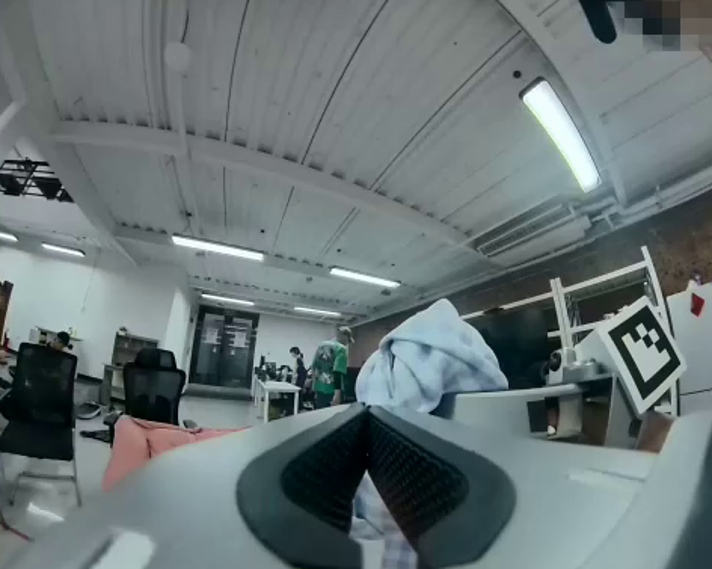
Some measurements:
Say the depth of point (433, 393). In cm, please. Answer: 13.3
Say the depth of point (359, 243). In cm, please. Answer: 340.2
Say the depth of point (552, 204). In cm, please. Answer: 206.6
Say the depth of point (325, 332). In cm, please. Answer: 523.8
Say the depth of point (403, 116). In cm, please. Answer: 160.9
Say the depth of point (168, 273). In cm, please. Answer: 379.1
